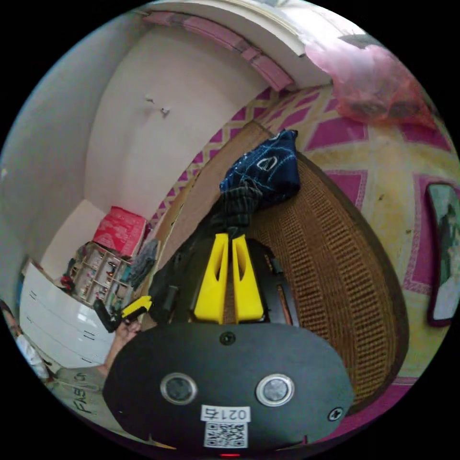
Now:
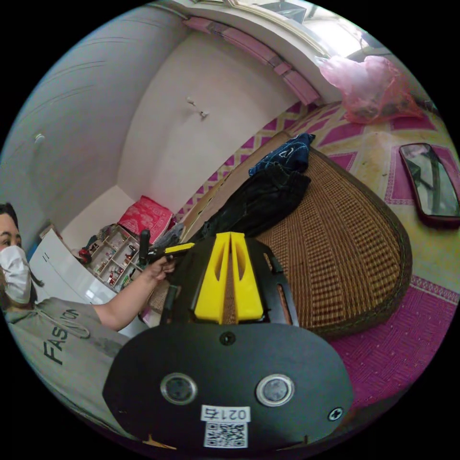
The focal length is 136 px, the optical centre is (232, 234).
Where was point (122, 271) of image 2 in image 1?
[107, 290]
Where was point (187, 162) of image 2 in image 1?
[153, 165]
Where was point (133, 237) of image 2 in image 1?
[110, 252]
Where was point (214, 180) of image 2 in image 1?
[184, 180]
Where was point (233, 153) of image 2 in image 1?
[201, 149]
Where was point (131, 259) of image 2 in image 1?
[113, 276]
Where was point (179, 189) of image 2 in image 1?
[149, 194]
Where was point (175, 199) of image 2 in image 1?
[147, 205]
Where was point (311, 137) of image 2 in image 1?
[294, 135]
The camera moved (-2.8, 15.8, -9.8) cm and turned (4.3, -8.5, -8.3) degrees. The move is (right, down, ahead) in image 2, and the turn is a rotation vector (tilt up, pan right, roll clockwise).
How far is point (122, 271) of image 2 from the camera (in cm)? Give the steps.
Same point in image 1: (107, 290)
Lens distortion: too large to triangulate
Depth by eye ≈ 261.0 cm
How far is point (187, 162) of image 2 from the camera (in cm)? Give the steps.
Same point in image 1: (153, 165)
Lens distortion: too large to triangulate
Depth by eye ≈ 235.7 cm
